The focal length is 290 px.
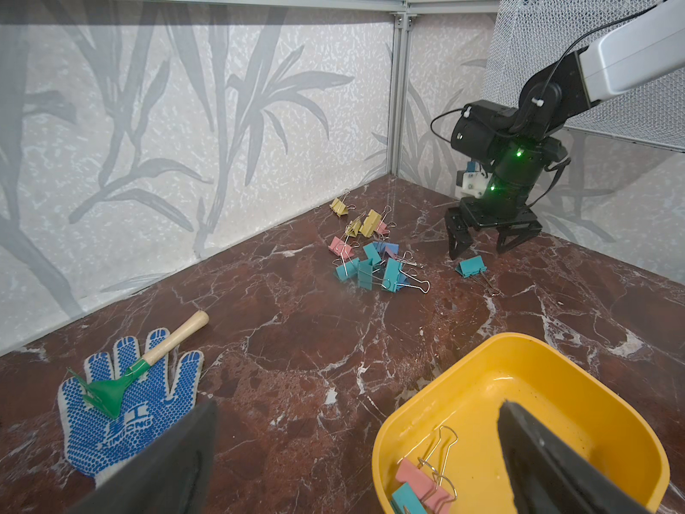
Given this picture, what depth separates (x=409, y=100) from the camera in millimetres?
800

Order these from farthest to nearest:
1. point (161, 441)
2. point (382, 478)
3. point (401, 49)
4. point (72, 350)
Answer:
point (401, 49), point (72, 350), point (382, 478), point (161, 441)

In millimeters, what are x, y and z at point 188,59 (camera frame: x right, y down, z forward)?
(-245, -295, 469)

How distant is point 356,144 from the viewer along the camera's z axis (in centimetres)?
79.4

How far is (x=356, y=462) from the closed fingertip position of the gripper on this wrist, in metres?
0.255

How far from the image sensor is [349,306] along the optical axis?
46.8 centimetres

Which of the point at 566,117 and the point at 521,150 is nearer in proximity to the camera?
the point at 566,117

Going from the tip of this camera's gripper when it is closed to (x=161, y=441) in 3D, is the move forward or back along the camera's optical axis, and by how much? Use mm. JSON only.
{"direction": "back", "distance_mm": 17}

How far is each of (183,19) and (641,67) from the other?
58.0 centimetres

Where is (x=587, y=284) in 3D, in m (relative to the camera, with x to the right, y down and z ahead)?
(0.430, 0.045, 0.487)

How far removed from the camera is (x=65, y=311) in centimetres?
48.4

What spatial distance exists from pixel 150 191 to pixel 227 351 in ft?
0.970

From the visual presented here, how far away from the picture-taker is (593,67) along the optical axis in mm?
280

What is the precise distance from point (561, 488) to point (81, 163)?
58.9 centimetres

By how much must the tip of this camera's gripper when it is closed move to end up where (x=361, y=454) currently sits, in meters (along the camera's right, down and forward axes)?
(0.016, 0.146, 0.211)

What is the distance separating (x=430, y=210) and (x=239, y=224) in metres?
0.444

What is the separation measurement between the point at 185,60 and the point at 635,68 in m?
0.579

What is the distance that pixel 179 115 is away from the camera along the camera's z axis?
19.30 inches

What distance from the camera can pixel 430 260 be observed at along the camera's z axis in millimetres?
551

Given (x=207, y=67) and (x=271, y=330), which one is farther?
(x=207, y=67)

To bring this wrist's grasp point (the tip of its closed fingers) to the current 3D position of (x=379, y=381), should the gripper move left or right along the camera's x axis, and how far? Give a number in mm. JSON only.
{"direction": "right", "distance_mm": 43}

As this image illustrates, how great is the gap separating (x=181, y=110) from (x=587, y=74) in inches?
22.07

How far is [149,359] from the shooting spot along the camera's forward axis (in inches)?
15.20

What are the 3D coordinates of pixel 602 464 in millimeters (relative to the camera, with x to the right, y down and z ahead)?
(264, 197, 282)

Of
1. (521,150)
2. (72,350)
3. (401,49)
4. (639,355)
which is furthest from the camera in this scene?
(401,49)

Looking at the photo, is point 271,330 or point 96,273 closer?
point 271,330

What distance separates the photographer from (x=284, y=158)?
25.93 inches
